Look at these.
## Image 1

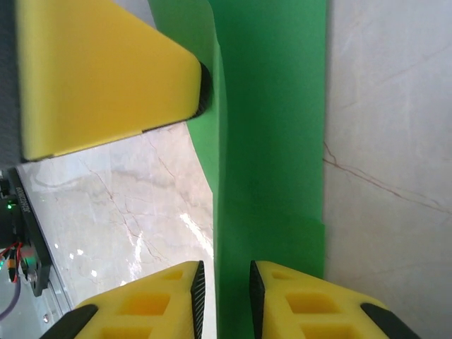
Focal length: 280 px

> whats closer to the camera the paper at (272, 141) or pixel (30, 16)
Pixel (30, 16)
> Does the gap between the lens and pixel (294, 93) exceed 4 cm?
Yes
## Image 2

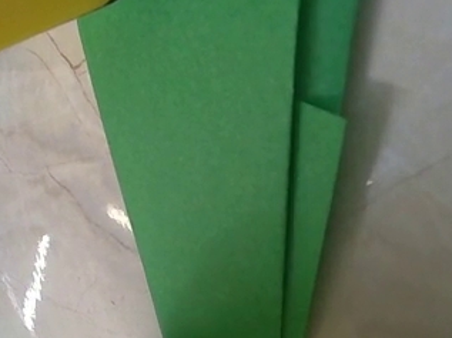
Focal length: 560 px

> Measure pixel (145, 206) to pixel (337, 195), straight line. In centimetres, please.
2.9 cm
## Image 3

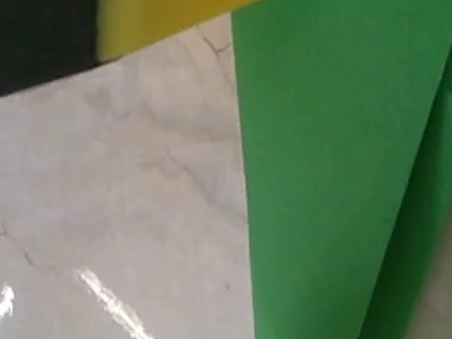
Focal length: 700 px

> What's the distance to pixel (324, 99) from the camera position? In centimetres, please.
10.5 cm
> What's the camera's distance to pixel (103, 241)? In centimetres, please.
14.5 cm
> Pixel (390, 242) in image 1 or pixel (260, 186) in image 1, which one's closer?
Pixel (390, 242) in image 1
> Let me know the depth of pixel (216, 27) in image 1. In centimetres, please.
9.8 cm
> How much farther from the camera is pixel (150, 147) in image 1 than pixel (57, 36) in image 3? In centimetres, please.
7.6 cm
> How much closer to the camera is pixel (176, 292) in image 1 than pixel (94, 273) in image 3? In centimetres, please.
7.9 cm
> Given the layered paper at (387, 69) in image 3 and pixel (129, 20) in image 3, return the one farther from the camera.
The layered paper at (387, 69) in image 3
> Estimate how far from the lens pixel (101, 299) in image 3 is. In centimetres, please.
14.8 cm
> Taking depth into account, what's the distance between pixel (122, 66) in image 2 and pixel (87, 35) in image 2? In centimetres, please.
0.7 cm
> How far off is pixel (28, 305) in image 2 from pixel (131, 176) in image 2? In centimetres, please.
5.7 cm
